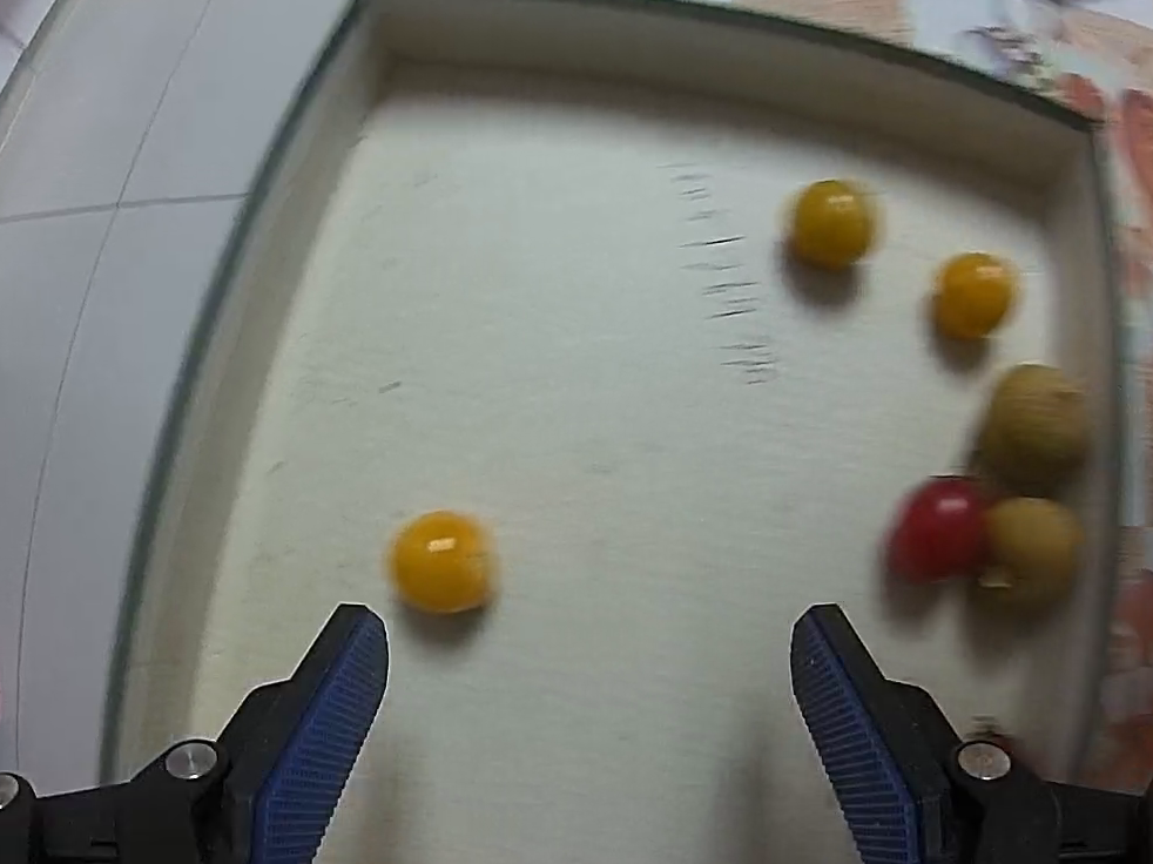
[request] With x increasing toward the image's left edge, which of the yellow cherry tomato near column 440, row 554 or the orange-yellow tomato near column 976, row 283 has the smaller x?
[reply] The orange-yellow tomato
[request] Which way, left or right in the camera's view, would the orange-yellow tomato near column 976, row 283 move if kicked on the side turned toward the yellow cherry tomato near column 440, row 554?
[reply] Right
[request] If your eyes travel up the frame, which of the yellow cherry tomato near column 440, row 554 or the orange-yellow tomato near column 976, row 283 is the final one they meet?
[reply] The orange-yellow tomato
